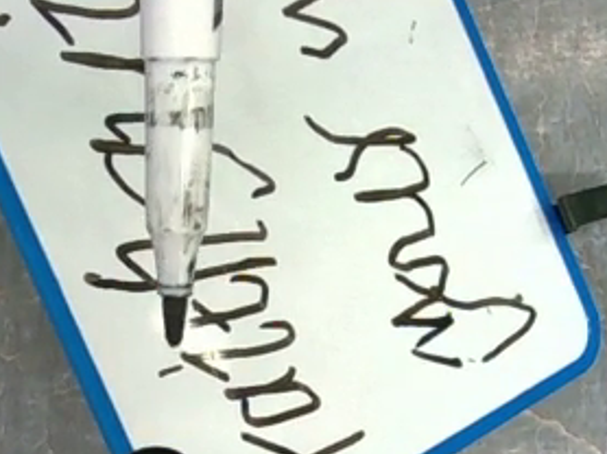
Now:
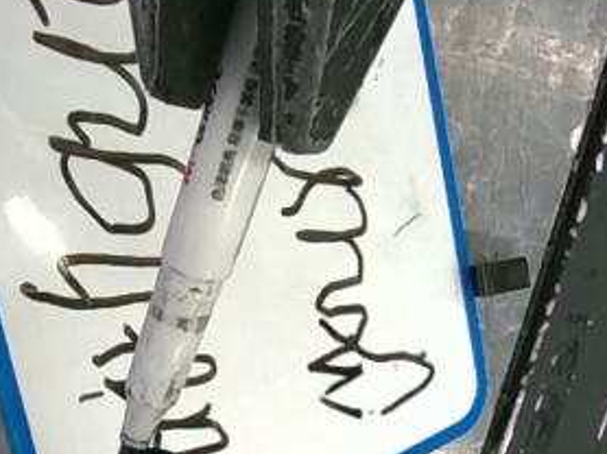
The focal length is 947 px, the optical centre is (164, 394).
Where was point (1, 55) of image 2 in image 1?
[34, 76]
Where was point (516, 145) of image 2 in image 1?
[579, 77]
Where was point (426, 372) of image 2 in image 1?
[526, 314]
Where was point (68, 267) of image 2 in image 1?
[127, 254]
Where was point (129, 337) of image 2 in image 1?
[199, 311]
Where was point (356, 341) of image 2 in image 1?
[441, 291]
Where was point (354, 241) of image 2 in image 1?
[419, 195]
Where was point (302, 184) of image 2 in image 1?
[351, 149]
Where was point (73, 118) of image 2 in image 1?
[110, 121]
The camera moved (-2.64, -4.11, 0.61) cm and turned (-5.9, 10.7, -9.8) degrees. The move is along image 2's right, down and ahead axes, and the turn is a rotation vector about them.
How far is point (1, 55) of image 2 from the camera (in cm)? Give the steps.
Match in image 1: (34, 76)
Lens distortion: small
With the camera's turn undone = (34, 76) rotated by (5.9, -10.7, 9.8) degrees = (-91, -87)
Shift in y = -87 - 55 = -142 px
Pixels from centre = -87 - 394 = -481 px
Depth = (focal length * move down - pixels from centre * move ahead) / shift = (947 * (-4.11) - (-481) * 0.61) / (-142) = (-3892.17 - (-293.41)) / (-142) = -3598.76 / (-142) = 25.3 cm
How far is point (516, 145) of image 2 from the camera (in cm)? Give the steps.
Match in image 1: (579, 77)
Lens distortion: small
With the camera's turn undone = (579, 77) rotated by (5.9, -10.7, 9.8) degrees = (447, 50)
Shift in y = 50 - 145 = -95 px
Pixels from centre = 50 - 394 = -344 px
Depth = (focal length * move down - pixels from centre * move ahead) / shift = (947 * (-4.11) - (-344) * 0.61) / (-95) = (-3892.17 - (-209.84)) / (-95) = -3682.33 / (-95) = 38.8 cm
